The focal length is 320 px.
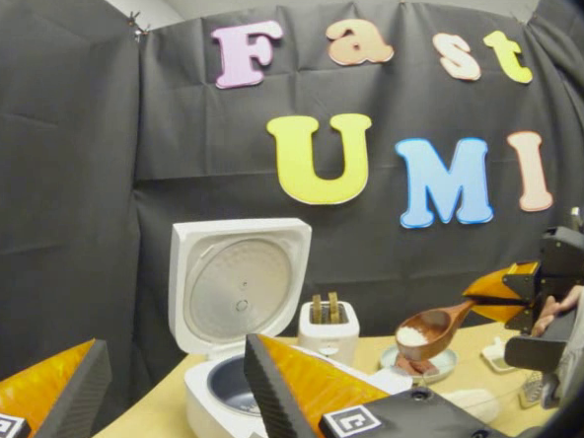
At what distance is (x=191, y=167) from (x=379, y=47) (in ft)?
3.028

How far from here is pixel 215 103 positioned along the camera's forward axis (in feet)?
3.618

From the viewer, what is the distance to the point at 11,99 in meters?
0.524

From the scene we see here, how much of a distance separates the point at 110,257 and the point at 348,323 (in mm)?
801

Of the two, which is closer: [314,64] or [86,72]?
[86,72]

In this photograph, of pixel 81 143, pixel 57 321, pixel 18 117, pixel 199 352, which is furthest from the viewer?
pixel 81 143

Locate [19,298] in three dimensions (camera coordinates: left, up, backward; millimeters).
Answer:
(669, -256, -558)

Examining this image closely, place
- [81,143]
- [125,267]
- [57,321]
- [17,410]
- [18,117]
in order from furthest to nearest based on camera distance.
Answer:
1. [125,267]
2. [81,143]
3. [57,321]
4. [18,117]
5. [17,410]

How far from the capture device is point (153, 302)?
3.515 feet

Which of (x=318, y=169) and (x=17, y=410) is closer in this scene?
(x=17, y=410)

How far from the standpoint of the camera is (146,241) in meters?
1.080

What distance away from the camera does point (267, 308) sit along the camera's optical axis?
0.587 meters

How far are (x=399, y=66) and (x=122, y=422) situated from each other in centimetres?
143.3

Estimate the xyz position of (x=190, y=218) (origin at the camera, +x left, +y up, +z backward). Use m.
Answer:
(0.357, 0.001, -1.074)

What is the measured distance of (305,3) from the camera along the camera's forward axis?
3.640ft

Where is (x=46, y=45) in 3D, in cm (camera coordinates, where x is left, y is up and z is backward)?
(70.7, 64.4, -62.2)

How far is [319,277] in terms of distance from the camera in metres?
1.025

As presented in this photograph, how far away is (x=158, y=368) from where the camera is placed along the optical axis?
1074 mm

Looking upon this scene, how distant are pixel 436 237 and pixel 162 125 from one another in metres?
1.113

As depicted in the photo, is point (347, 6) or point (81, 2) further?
point (347, 6)

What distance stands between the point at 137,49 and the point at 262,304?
4.491 ft

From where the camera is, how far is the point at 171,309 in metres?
0.467

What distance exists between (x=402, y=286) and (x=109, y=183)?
3.542 feet
